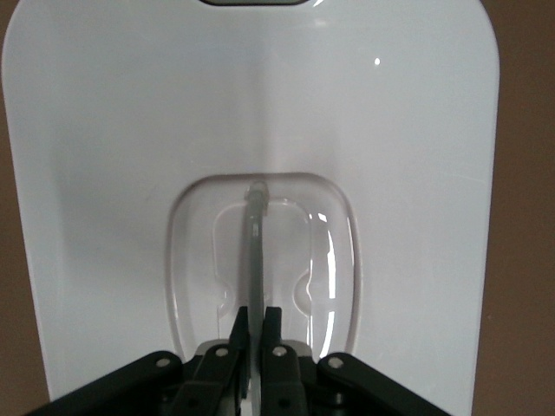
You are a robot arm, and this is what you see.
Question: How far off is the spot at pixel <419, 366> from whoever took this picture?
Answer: 18.2 centimetres

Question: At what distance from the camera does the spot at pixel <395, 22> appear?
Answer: 15.4 centimetres

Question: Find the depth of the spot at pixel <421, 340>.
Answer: 18.0 centimetres

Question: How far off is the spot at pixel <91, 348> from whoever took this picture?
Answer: 17.3 centimetres

